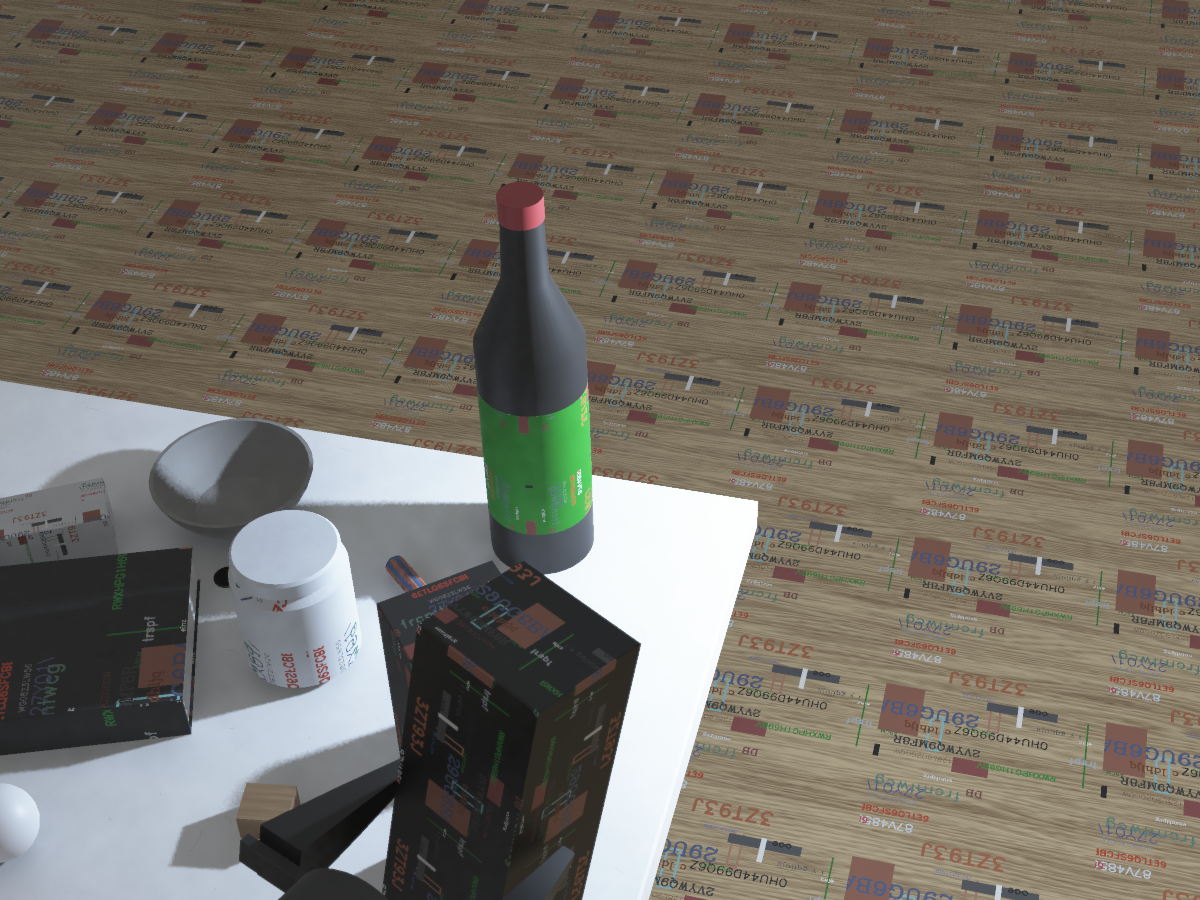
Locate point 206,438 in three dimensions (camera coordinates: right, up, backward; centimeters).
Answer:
(-30.0, 0.9, -139.9)

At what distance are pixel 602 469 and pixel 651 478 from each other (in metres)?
0.067

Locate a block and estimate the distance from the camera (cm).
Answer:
[264,805], 114.9 cm

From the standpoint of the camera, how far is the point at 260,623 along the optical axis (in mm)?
1202

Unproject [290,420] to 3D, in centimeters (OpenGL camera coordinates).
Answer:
(-42.4, 4.0, -251.0)

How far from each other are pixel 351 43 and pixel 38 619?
2.203 m

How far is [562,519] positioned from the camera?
4.236 ft

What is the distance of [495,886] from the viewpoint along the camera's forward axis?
2.553 feet

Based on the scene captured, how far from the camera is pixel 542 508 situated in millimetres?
1279

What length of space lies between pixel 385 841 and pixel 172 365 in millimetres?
1575

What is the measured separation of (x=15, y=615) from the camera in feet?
4.131

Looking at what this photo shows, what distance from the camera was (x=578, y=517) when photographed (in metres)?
1.301

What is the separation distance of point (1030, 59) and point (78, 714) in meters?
2.419

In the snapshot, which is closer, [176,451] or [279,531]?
[279,531]

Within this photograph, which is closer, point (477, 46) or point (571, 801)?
point (571, 801)

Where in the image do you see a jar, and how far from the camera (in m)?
(294,598), 1.188 m

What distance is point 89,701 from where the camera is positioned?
1199 mm

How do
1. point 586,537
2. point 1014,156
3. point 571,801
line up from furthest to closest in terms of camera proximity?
point 1014,156, point 586,537, point 571,801

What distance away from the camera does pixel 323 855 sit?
2.516 ft
